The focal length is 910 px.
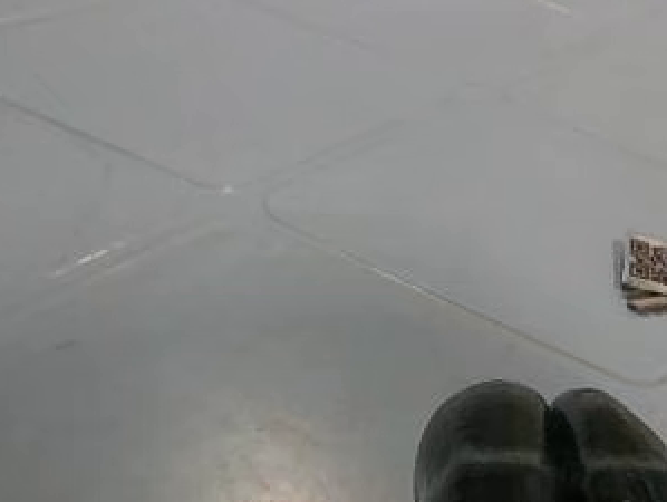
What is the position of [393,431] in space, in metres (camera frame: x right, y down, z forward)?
(0.011, 0.033, 0.164)

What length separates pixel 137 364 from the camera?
171mm

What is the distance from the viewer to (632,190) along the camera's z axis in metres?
0.257

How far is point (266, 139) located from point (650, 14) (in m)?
0.235

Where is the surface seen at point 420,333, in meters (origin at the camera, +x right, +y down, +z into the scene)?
(0.018, 0.017, 0.190)

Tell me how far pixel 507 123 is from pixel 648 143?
0.047m

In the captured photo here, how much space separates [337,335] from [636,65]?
0.714 ft

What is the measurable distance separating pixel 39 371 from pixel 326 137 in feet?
0.381

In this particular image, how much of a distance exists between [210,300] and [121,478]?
51 millimetres

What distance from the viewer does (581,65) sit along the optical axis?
1.102ft

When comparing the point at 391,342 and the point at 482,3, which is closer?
the point at 391,342

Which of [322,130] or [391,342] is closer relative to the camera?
[391,342]

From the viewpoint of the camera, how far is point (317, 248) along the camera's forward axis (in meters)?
0.211

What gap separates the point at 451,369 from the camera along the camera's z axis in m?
0.181

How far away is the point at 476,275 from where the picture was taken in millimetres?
211

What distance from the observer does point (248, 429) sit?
0.160m

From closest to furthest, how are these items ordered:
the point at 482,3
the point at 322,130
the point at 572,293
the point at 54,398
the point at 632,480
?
the point at 632,480
the point at 54,398
the point at 572,293
the point at 322,130
the point at 482,3

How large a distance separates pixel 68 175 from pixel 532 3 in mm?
236

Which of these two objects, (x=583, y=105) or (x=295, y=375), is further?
(x=583, y=105)

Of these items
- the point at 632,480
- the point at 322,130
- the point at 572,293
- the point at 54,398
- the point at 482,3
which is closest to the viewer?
the point at 632,480

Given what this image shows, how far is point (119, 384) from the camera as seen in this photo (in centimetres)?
16.6

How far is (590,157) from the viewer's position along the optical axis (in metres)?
0.272

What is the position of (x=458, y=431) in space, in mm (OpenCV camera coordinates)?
(12, 17, 82)
